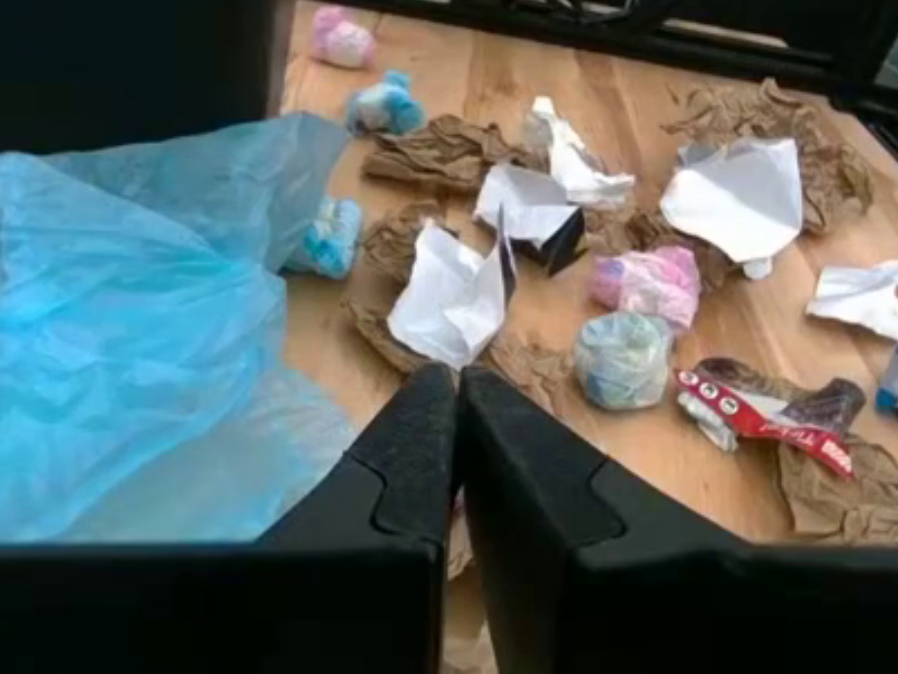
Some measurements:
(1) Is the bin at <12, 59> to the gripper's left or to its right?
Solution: Left
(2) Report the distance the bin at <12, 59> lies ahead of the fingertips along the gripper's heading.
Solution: About 14.0 centimeters
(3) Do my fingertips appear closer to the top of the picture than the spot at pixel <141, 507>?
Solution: Yes
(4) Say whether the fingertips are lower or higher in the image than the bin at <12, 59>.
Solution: Lower
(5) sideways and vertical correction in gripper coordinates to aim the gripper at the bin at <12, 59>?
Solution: Left 13.2 centimeters and up 4.3 centimeters
